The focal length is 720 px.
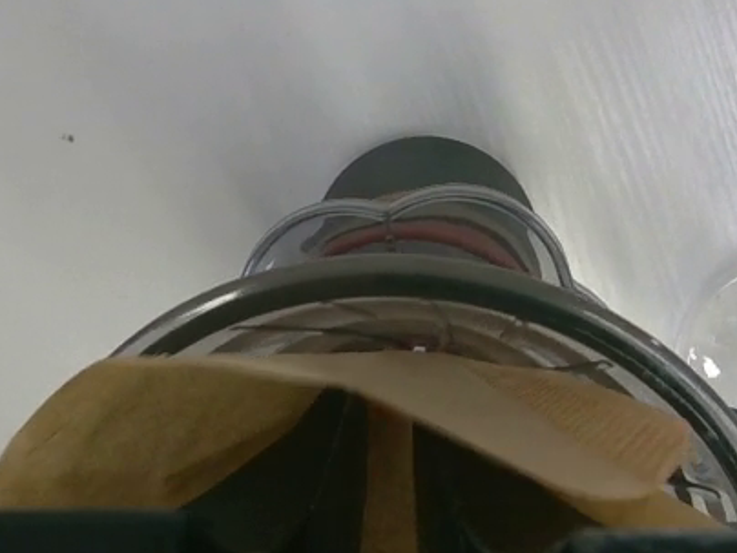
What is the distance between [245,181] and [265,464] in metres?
0.21

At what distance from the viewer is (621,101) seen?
26.9cm

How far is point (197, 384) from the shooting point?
0.304 feet

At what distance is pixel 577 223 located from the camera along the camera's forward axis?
0.28 metres

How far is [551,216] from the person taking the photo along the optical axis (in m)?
0.28

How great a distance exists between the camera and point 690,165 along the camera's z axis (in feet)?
0.89

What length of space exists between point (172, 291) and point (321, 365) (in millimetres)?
223

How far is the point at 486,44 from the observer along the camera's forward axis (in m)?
0.27

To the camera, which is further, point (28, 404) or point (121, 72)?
point (28, 404)

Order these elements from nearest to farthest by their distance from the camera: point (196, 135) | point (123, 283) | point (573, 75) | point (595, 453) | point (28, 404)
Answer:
point (595, 453)
point (573, 75)
point (196, 135)
point (123, 283)
point (28, 404)

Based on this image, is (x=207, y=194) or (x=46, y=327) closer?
(x=207, y=194)

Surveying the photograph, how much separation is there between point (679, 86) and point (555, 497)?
0.23 m

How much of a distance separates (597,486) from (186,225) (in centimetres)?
24.7

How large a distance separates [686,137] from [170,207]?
8.14 inches

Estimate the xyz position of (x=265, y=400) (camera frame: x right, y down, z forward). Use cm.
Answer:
(-1.4, 1.7, 9.9)

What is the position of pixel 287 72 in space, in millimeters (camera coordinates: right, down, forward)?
(-31, -79, 279)

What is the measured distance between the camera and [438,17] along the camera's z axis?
0.877 feet

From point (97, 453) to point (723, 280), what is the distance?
26.4 cm

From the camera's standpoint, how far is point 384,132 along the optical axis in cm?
28.1

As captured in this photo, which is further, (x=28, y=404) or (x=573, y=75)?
(x=28, y=404)

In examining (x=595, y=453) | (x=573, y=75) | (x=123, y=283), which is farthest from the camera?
(x=123, y=283)

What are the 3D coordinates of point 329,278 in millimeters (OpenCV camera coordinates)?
(-5, 0, 98)

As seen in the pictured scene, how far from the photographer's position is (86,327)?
318mm
